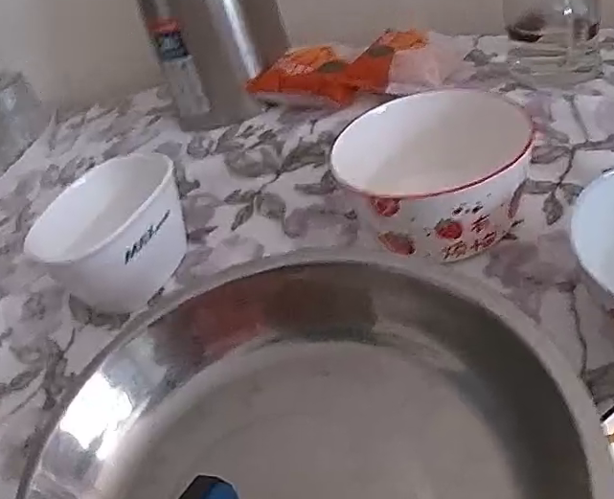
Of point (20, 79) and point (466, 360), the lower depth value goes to point (466, 360).
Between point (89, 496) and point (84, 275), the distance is 15 centimetres.
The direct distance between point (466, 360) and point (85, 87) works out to 72 centimetres.
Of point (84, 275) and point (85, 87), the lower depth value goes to point (84, 275).
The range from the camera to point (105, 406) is 26 centimetres.
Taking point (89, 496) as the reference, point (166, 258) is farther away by 16 centimetres.
